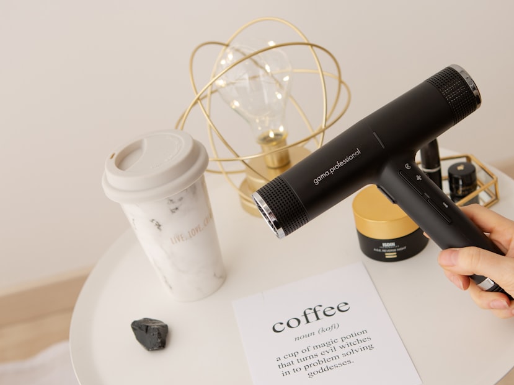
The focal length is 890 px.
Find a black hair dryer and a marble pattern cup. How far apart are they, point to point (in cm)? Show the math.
Black hair dryer: at (385, 166), depth ≈ 78.4 cm
Marble pattern cup: at (169, 209), depth ≈ 77.2 cm
Gap in the image plane ≈ 19.3 cm
Depth gap = 78.4 - 77.2 = 1.2 cm
Total distance = sqrt(gap in the image plane^2 + depth gap^2) = sqrt(19.3^2 + 1.2^2) = 19.3 cm
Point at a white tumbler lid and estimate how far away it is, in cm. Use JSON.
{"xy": [154, 166], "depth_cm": 76.1}
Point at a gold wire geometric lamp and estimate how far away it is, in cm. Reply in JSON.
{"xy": [263, 104], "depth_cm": 89.1}
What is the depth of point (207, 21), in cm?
112.2
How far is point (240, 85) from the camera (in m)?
0.874
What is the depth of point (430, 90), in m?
0.789
